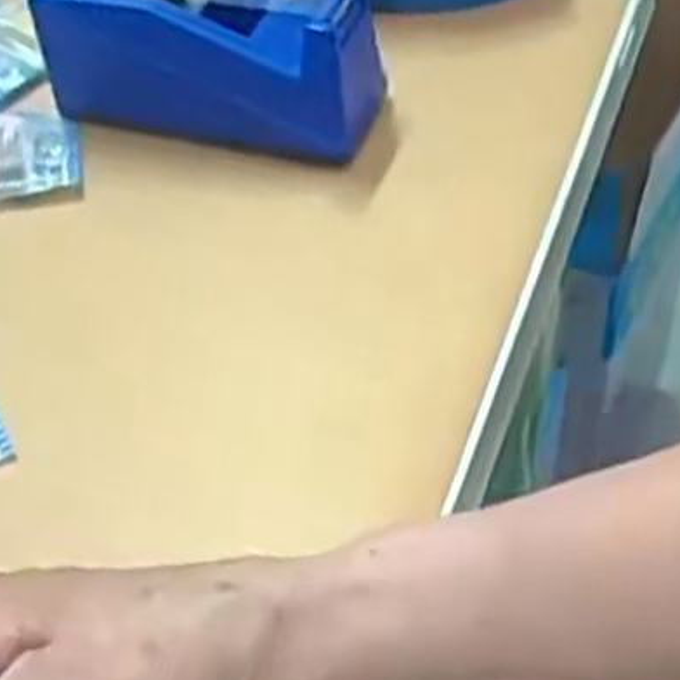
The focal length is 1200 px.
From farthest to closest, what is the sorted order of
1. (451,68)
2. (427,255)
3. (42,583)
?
(427,255)
(451,68)
(42,583)

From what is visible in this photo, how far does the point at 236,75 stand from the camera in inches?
20.76

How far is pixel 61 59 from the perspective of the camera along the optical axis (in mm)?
563

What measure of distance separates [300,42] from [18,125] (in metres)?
0.15

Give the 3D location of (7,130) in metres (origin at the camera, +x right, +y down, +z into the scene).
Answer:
(-0.156, -0.098, 0.573)

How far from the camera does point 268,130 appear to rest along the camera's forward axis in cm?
54.3

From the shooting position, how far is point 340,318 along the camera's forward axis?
2.375 feet

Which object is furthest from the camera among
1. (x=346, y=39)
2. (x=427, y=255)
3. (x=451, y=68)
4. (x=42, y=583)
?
(x=427, y=255)

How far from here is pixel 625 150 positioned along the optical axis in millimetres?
973

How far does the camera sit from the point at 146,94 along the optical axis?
552mm

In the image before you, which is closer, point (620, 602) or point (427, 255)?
point (620, 602)

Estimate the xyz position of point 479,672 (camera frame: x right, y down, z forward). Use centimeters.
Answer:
(3.7, 8.9, 31.7)

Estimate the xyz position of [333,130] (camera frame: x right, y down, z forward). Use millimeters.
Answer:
(-3, -91, 534)

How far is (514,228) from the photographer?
694 millimetres

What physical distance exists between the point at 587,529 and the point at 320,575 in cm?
7.8

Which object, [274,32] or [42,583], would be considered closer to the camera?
[42,583]

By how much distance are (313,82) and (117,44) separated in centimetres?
9.2

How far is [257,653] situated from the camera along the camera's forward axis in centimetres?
28.8

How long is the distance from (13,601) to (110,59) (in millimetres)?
312

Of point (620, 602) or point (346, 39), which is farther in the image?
point (346, 39)

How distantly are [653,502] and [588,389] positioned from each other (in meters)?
0.64

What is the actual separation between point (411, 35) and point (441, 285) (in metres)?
0.15

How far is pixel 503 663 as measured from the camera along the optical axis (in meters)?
0.32
